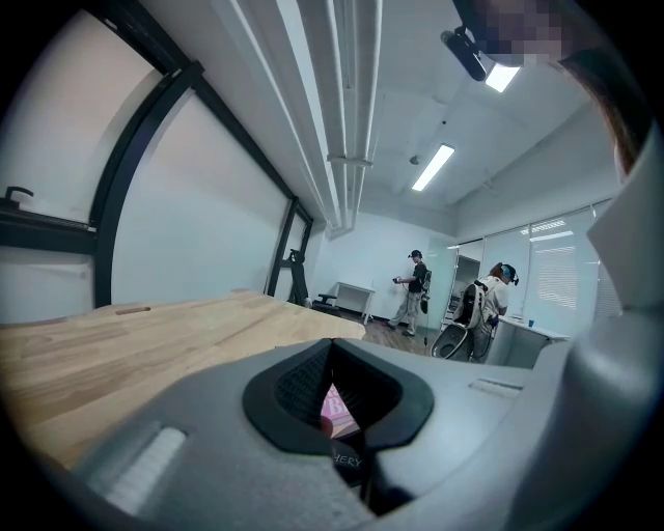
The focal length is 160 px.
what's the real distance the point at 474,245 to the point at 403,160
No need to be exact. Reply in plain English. Between the point at 474,245 and the point at 403,160, the distance is 256 cm.
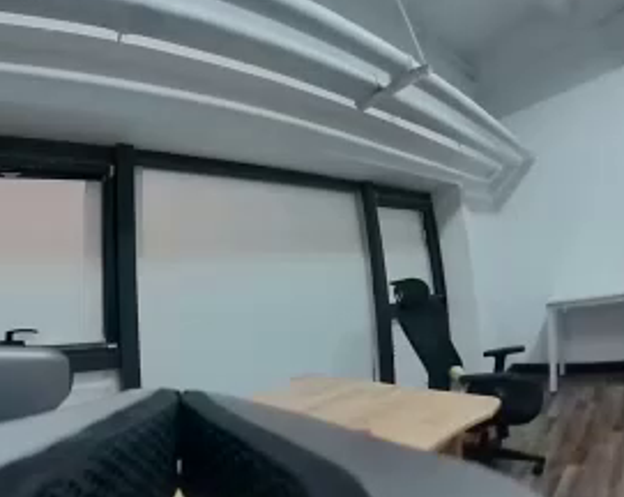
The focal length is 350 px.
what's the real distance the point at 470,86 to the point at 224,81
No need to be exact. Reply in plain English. Between the point at 470,86 and the point at 224,81, the distance is 327 cm.
